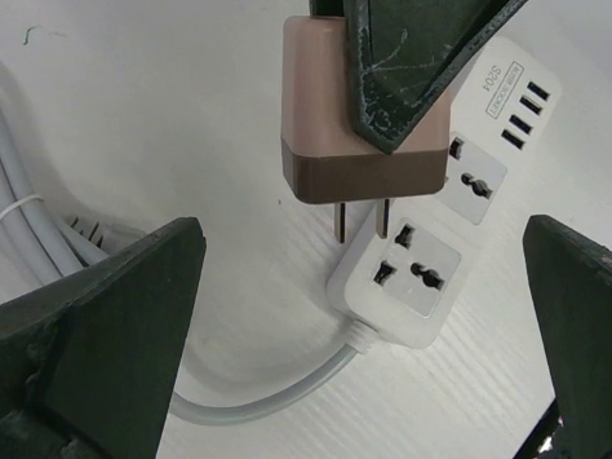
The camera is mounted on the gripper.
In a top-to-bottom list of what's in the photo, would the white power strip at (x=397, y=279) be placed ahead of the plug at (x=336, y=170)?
no
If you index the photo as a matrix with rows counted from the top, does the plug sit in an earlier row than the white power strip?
yes
